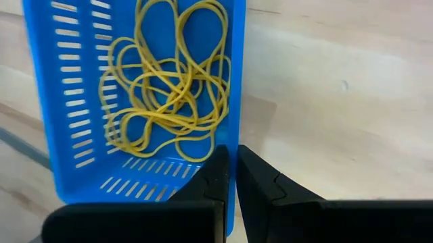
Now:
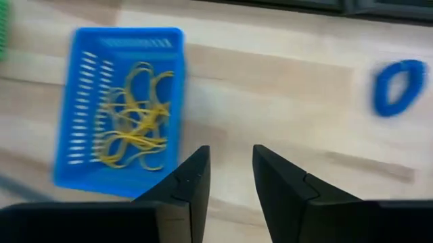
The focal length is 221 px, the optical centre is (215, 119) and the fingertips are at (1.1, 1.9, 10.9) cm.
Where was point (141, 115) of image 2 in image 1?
[167, 82]
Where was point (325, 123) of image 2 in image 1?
out of view
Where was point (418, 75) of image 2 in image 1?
out of view
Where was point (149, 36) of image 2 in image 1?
out of view
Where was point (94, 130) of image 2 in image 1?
[103, 111]
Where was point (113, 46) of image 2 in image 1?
out of view
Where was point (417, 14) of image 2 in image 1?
out of view
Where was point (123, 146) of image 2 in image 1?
[148, 128]
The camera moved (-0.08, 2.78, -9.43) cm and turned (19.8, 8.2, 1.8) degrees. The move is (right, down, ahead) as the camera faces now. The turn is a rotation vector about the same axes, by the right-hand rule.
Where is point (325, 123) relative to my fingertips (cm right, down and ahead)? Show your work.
In image 1: out of view, so can't triangulate
Estimated depth ≈ 22.0 cm
Right of the camera = (x - centre x) * depth / focal length = (325 - 215) * 22.0 / 221 = 11.0 cm
Down from the camera = (y - centre y) * depth / focal length = (123 - 119) * 22.0 / 221 = 0.4 cm
From the fingertips = (right, down, depth) - fingertips = (11.0, 0.4, 22.0) - (1.1, 1.9, 10.9) = (9.9, -1.5, 11.1) cm
If I closed now, would that point be between the fingertips? no
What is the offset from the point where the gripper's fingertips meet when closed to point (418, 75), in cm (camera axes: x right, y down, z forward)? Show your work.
In image 1: out of view, so can't triangulate
Estimated depth ≈ 20.3 cm
Right of the camera ≈ 18.9 cm
Down from the camera ≈ -4.1 cm
From the fingertips = (right, down, depth) - fingertips = (18.9, -4.1, 20.3) - (1.1, 1.9, 10.9) = (17.8, -6.0, 9.4) cm
If I closed now, would that point be between the fingertips? no
